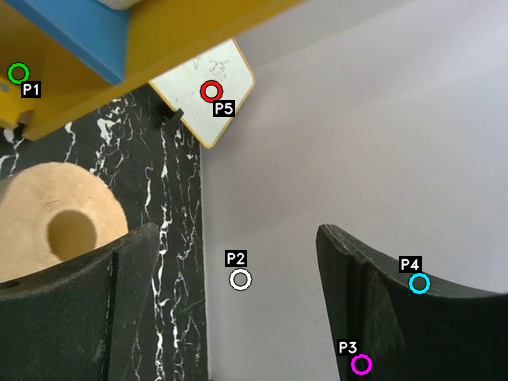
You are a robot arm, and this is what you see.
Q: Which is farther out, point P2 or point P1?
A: point P2
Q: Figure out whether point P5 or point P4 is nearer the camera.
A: point P4
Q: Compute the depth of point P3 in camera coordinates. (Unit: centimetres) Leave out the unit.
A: 9
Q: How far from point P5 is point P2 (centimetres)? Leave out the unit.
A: 37
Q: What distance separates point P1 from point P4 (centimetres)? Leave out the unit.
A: 41
